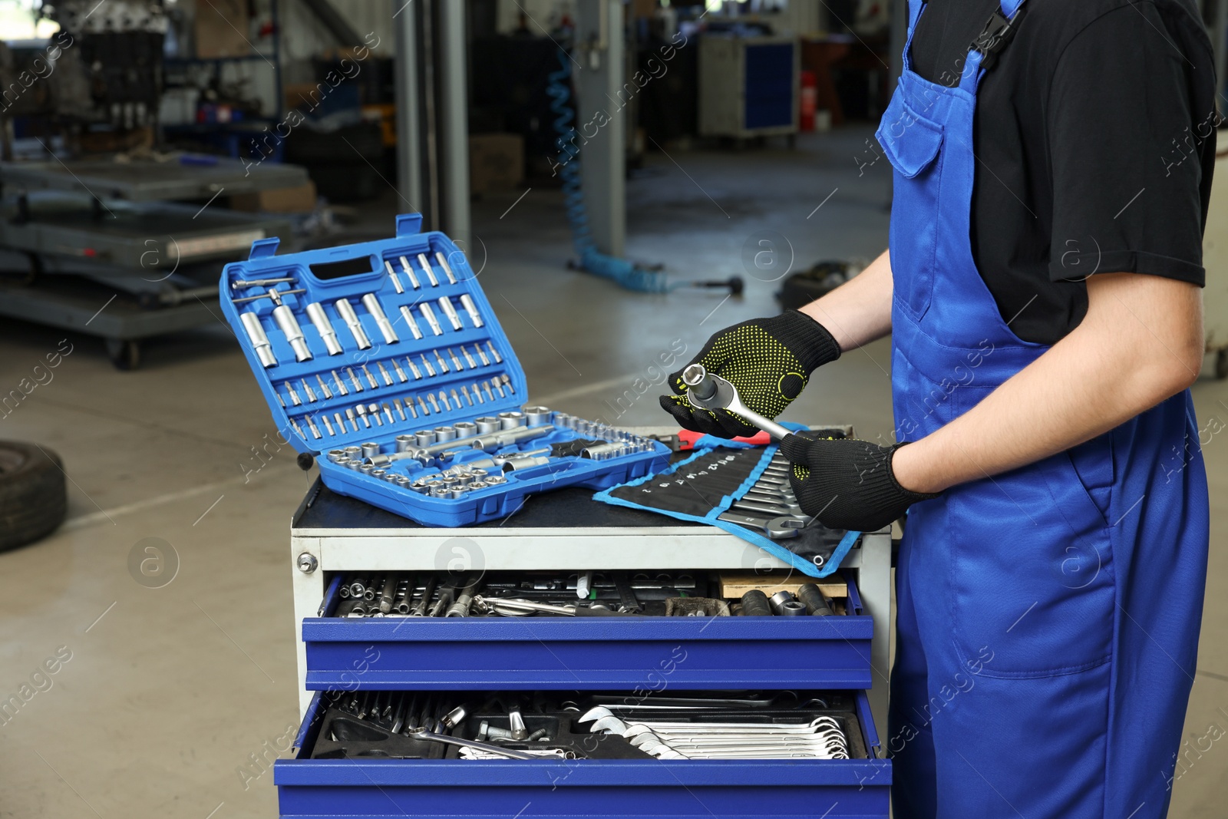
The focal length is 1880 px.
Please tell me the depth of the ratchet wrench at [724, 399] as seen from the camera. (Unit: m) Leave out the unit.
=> 1.70
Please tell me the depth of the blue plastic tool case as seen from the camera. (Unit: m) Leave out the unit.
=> 2.00
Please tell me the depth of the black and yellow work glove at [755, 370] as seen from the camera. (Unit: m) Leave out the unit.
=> 1.81
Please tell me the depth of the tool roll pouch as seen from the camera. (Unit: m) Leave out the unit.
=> 1.77
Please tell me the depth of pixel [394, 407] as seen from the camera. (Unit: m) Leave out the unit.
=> 1.99
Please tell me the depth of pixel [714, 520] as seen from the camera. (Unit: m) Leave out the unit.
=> 1.68
